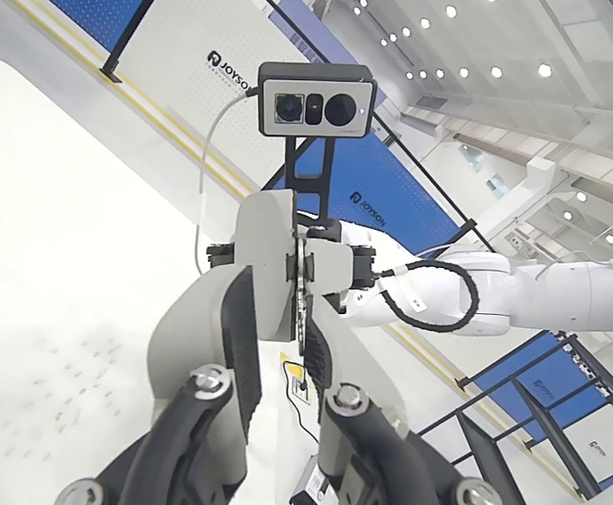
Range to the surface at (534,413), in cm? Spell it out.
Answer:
One hundred ninety centimetres
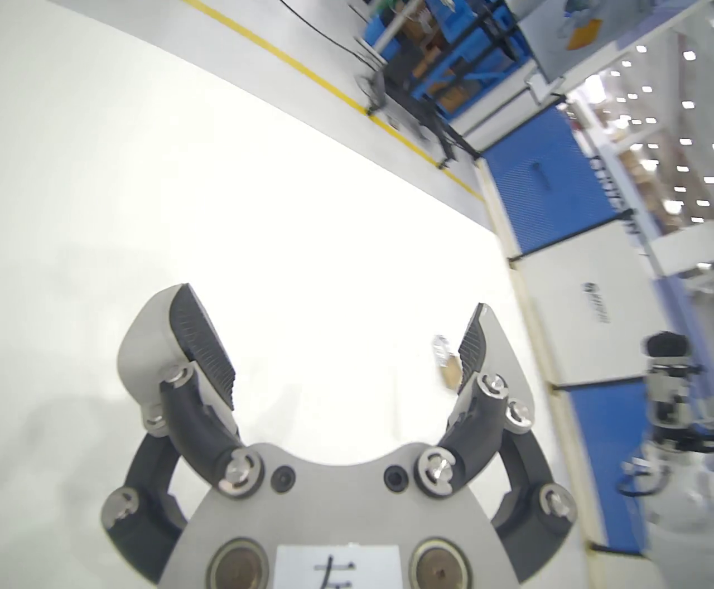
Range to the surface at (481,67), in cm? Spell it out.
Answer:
Two hundred thirty-seven centimetres
